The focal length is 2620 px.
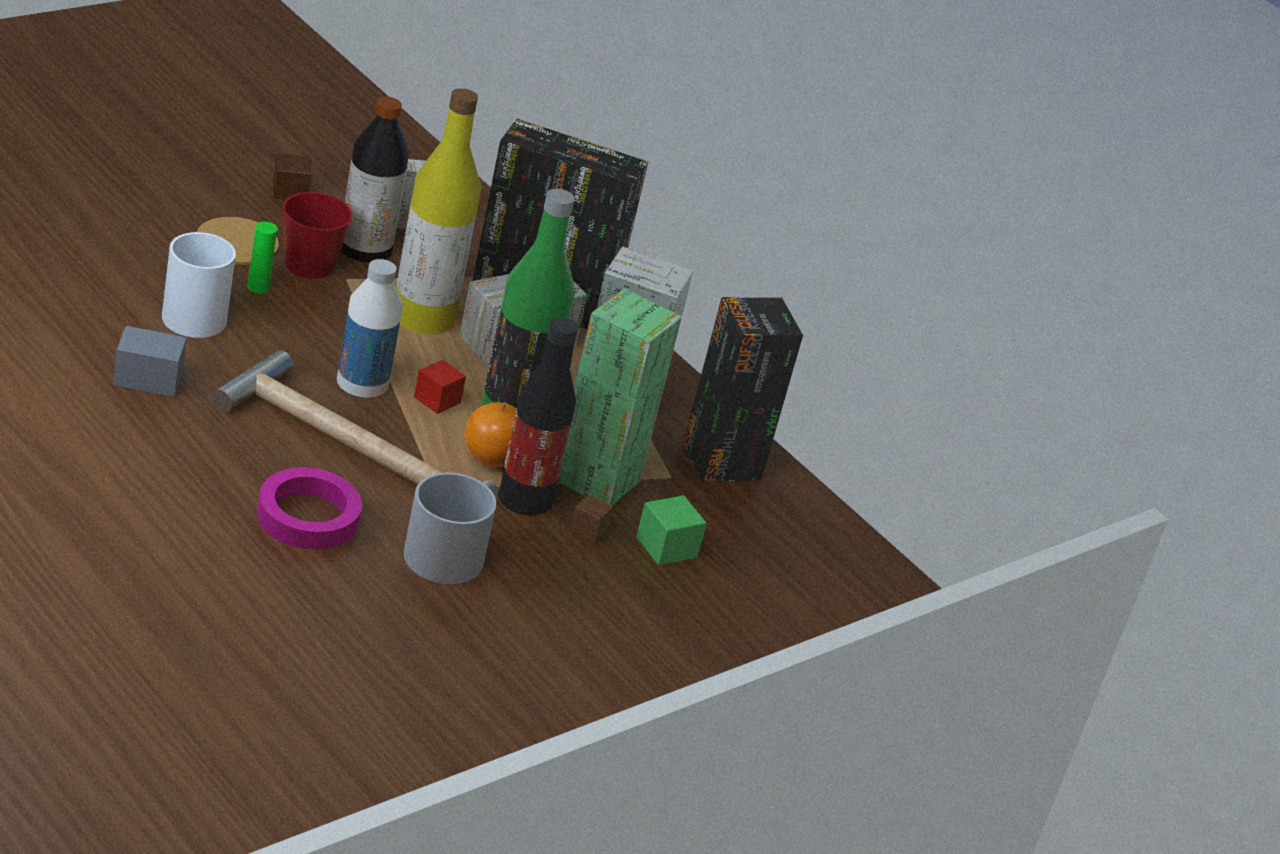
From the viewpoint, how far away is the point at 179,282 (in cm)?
293.9

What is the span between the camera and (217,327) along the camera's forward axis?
9.792 ft

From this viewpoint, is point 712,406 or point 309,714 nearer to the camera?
point 309,714

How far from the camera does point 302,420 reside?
2.882 meters

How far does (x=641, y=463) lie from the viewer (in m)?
2.901

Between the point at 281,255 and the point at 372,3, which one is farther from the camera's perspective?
the point at 372,3

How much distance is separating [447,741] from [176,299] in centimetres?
70.3

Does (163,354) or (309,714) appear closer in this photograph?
(309,714)

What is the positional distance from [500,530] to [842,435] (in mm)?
1705

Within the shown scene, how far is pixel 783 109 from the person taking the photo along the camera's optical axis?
533.5cm

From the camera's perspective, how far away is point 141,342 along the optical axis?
9.398 ft

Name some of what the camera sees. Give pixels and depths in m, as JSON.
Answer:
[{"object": "block", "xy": [291, 175], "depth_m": 3.228}, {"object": "box", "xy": [742, 388], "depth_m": 2.881}]

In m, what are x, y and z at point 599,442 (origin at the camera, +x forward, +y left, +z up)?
(2.839, 0.044, -0.017)

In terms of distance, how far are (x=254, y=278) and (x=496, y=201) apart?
297mm

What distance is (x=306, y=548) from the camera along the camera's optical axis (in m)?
2.715

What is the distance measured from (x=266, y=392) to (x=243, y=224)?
361 mm

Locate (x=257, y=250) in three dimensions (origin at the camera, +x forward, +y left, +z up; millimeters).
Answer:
(3041, 443, 205)

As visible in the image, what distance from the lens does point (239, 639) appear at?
8.477 ft
